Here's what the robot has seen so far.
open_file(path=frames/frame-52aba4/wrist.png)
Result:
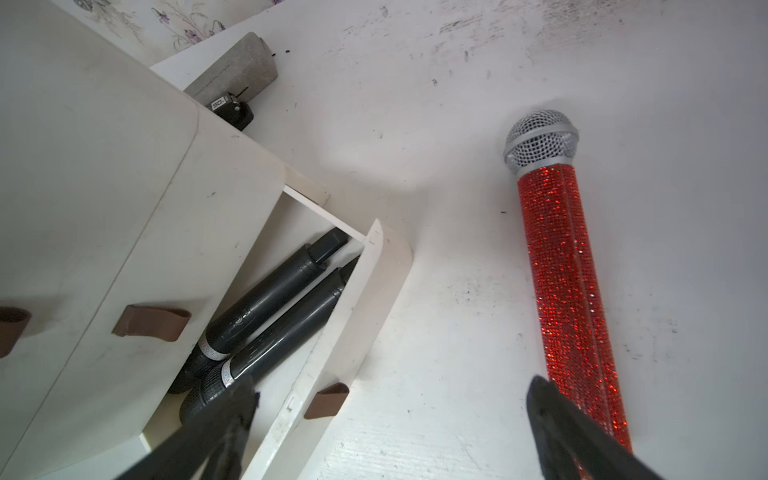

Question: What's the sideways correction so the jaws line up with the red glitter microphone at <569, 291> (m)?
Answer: 0.119 meters to the right.

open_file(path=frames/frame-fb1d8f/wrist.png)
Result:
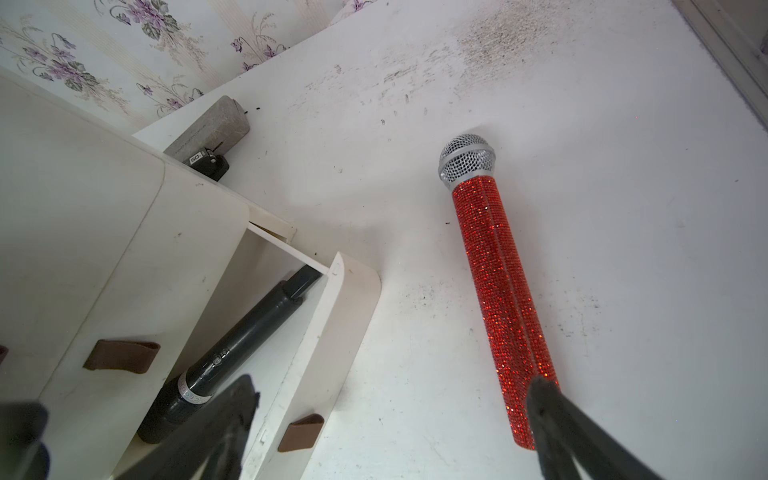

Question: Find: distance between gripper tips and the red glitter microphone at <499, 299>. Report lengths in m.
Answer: 0.136 meters.

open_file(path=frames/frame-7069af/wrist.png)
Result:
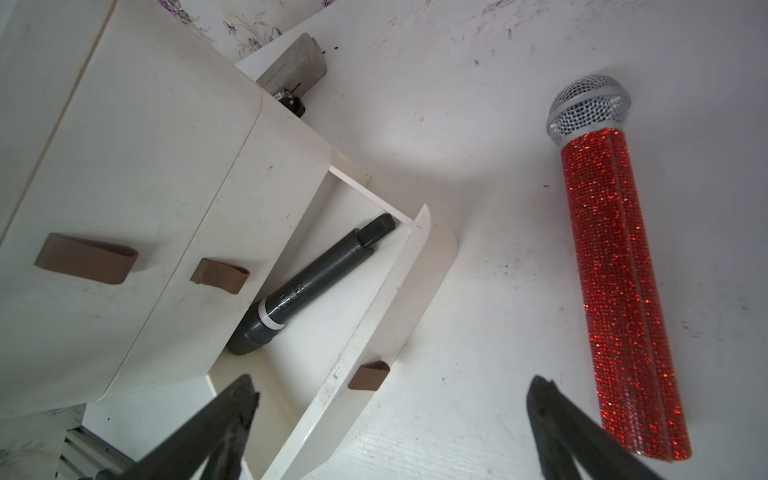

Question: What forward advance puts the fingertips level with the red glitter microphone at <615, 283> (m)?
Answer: 0.077 meters.

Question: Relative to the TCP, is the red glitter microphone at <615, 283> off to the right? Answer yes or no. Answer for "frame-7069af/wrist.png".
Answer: Yes.

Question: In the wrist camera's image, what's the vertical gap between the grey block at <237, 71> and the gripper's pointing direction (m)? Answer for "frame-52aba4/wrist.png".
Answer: 0.115 meters up.

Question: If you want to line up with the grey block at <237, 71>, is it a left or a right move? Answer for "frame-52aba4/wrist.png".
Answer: Left.

